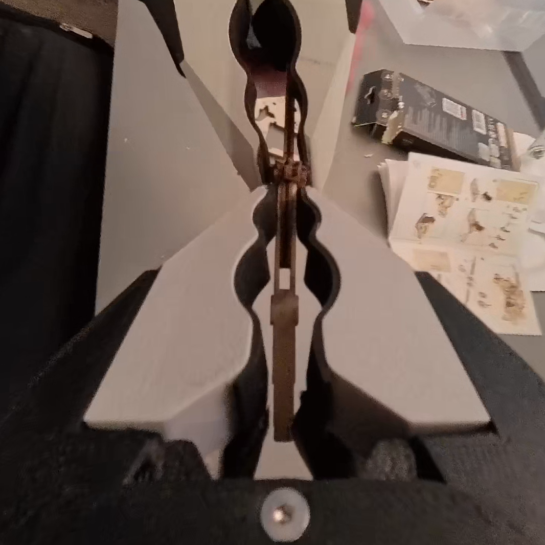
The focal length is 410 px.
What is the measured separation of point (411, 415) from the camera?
0.218ft

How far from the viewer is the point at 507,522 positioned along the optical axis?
0.05 m

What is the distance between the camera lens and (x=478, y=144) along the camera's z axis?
0.46 metres

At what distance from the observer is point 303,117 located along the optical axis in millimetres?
143

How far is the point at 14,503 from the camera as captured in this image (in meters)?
0.06

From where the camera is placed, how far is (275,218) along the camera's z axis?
0.13 metres

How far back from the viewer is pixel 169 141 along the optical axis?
0.36 m

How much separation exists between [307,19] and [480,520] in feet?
0.51

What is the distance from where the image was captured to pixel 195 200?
35.0 centimetres

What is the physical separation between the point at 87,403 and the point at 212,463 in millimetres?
240

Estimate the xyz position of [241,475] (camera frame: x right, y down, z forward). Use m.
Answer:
(-0.020, 0.130, 0.287)

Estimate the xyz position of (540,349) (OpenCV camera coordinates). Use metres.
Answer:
(0.270, 0.074, 0.413)

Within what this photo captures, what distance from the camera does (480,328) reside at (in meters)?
0.08

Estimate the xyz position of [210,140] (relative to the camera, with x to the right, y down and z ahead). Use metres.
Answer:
(-0.057, -0.126, 0.377)
